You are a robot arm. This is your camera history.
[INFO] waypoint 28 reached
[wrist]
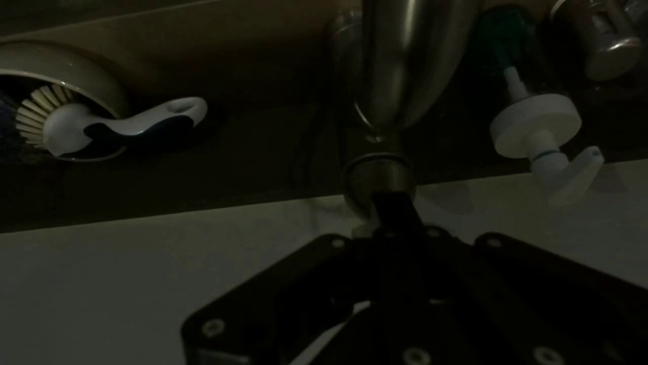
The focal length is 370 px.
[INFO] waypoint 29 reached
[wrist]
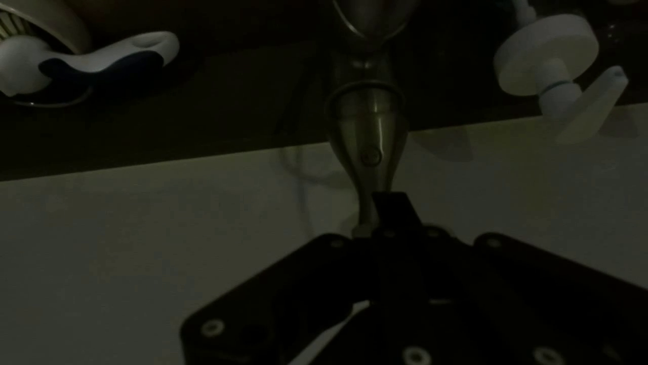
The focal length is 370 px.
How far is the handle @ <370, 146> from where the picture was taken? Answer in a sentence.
The handle @ <370, 146> has a depth from the camera of 21.4 cm.
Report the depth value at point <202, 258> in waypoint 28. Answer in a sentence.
From the lens, point <202, 258> in waypoint 28 is about 38.1 cm away.
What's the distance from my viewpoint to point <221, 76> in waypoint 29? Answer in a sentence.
Point <221, 76> in waypoint 29 appears at a camera distance of 37.8 cm.
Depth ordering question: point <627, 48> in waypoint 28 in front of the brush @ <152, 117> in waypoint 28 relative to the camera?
Yes
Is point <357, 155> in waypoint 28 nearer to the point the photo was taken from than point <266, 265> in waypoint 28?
Yes
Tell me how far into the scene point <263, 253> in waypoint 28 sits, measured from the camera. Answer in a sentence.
The distance from the camera to point <263, 253> in waypoint 28 is 37.2 cm.
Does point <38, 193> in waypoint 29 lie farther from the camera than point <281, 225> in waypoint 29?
Yes
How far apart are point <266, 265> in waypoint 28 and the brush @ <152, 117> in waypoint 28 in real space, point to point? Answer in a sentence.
In the real scene, point <266, 265> in waypoint 28 and the brush @ <152, 117> in waypoint 28 are separated by 17.8 cm, point to point.
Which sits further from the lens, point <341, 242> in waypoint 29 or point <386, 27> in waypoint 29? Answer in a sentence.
Comparing point <386, 27> in waypoint 29 with point <341, 242> in waypoint 29, the object at greater depth is point <386, 27> in waypoint 29.
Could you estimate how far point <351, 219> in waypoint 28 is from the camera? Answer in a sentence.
In camera coordinates, point <351, 219> in waypoint 28 has a depth of 37.5 cm.
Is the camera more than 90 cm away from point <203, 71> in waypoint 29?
No
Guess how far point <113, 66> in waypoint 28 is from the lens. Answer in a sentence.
The camera sees point <113, 66> in waypoint 28 at a depth of 35.6 cm.
